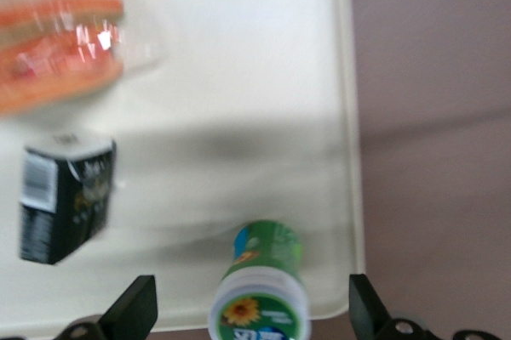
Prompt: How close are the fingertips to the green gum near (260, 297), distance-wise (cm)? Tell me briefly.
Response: 1.8 centimetres from the fingertips.

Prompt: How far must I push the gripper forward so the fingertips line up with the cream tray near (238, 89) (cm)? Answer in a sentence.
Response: The cream tray near (238, 89) is 8.0 centimetres ahead.

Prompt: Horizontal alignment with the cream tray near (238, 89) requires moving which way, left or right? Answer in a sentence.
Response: Pretty sure it's left.

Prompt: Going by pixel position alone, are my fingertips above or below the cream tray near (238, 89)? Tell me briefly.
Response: In the frame, the fingertips are below the cream tray near (238, 89).

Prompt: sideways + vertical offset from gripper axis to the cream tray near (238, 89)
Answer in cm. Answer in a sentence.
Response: It's 1.6 centimetres left and 9.5 centimetres up in the gripper's frame.

